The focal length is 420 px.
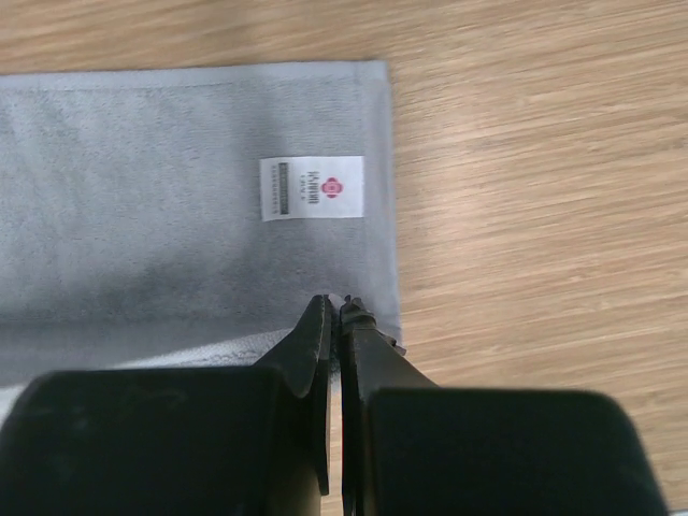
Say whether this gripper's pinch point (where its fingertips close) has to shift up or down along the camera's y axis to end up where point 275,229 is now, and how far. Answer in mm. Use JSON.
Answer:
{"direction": "up", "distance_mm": 32}

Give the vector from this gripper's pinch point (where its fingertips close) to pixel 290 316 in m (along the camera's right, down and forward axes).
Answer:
(-0.026, 0.013, 0.069)

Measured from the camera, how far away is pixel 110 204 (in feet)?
0.66

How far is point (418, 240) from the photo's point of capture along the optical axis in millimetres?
218

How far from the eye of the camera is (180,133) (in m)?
0.19

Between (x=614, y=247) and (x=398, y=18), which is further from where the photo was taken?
(x=614, y=247)

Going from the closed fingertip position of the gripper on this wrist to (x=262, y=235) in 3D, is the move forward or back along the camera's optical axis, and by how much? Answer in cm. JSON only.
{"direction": "forward", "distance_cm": 5.9}

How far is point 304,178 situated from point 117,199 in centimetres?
9.1

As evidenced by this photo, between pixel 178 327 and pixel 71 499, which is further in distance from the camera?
pixel 178 327

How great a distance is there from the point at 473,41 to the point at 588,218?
0.11 meters

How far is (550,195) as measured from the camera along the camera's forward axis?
8.29 inches

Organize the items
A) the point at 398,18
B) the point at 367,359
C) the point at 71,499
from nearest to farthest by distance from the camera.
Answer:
1. the point at 71,499
2. the point at 367,359
3. the point at 398,18

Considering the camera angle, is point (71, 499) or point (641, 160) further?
point (641, 160)

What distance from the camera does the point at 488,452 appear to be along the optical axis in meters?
0.03

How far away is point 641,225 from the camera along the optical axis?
8.61 inches

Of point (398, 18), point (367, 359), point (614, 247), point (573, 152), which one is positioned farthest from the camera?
point (614, 247)

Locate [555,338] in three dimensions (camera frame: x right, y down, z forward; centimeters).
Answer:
(12.3, 4.7, 24.5)

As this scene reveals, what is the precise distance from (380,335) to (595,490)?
0.08 metres

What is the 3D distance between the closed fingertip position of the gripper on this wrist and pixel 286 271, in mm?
69

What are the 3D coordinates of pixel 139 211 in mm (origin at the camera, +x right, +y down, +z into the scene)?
(-100, -22, 203)

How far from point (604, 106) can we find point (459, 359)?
0.15m

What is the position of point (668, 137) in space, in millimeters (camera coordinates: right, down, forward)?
(156, -58, 202)

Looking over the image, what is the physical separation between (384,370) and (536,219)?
0.17 m

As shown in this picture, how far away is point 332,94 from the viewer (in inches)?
7.43

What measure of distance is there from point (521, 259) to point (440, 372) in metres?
0.08

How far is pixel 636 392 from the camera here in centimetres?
26.2

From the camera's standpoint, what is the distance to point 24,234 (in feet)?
0.68
